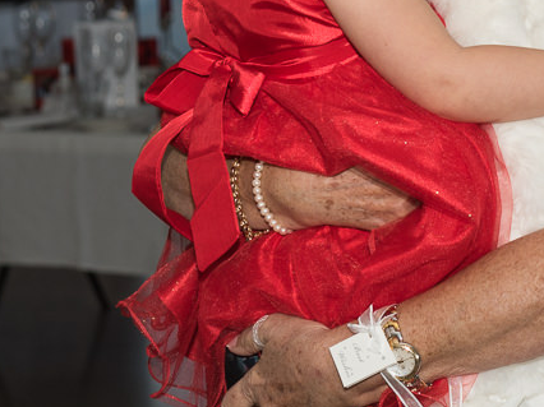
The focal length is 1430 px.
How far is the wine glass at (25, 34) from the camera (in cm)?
487.5
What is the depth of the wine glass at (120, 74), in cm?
442.6
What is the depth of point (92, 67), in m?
4.410
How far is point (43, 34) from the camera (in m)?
4.887
